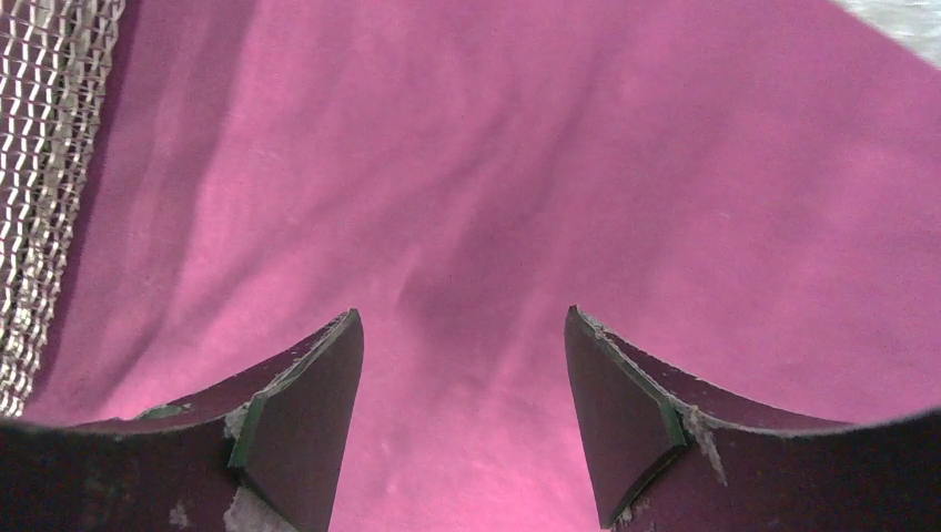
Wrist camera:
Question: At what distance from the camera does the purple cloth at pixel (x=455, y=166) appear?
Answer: 0.177 m

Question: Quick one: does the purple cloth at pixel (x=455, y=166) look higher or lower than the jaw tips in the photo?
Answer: higher

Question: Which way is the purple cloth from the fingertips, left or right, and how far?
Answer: 0.003 m to the left

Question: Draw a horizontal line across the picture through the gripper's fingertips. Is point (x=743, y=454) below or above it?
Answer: below

